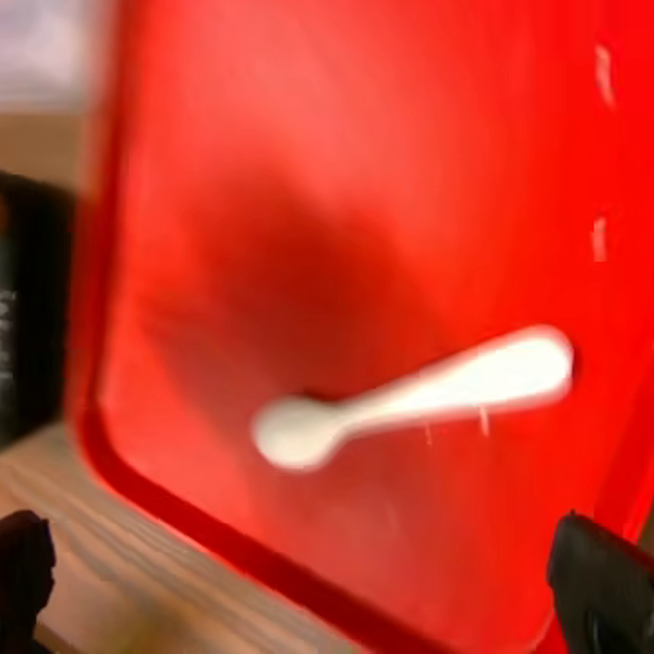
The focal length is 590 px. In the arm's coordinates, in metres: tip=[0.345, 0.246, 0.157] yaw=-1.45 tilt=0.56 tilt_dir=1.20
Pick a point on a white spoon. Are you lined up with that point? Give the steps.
White spoon: pixel (507, 375)
Where the gripper would land: (497, 354)
Error right in the image ~ 0.005 m
Error up in the image ~ -0.008 m
Image right, in the arm's axes = (cos(yaw), sin(yaw)) = (cos(-1.45), sin(-1.45)) = (0.121, -0.993)
Image up, in the arm's axes = (-sin(yaw), cos(yaw)) = (0.993, 0.121)
Move = error right * image right + error up * image up = 0.005 * (0.121, -0.993) + (-0.008) * (0.993, 0.121) = (-0.007, -0.006) m
Target = tip + move = (0.345, 0.246) + (-0.007, -0.006) = (0.338, 0.240) m
Distance to move = sqrt((-0.007)**2 + (-0.006)**2) = 0.009 m
Lined up (within 0.02 m)? 0.009 < 0.02, so yes
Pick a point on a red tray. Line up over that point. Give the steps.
Red tray: pixel (415, 178)
Where the gripper would land: (497, 354)
Error right in the image ~ -0.037 m
Error up in the image ~ 0.068 m
Image right, in the arm's axes = (cos(yaw), sin(yaw)) = (cos(-1.45), sin(-1.45)) = (0.121, -0.993)
Image up, in the arm's axes = (-sin(yaw), cos(yaw)) = (0.993, 0.121)
Move = error right * image right + error up * image up = -0.037 * (0.121, -0.993) + 0.068 * (0.993, 0.121) = (0.063, 0.045) m
Target = tip + move = (0.345, 0.246) + (0.063, 0.045) = (0.408, 0.291) m
Distance to move = sqrt(0.063**2 + 0.045**2) = 0.077 m
Already lined up (within 0.02 m)? 0.077 >= 0.02, so no
